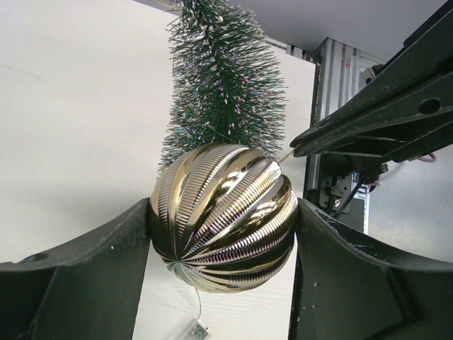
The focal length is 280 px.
Prompt: Estimate how far the tree near <228, 93> lies from the ribbed gold ball ornament near <224, 202> in the physical scene. (in cm)
Response: 9.1

Prompt: what depth is the tree at
(in cm)
Response: 18.4

Prompt: width of the ribbed gold ball ornament in cm?
Response: 6.7

Prompt: Can you tell how far the ribbed gold ball ornament is from the camera in cm?
Response: 11.9

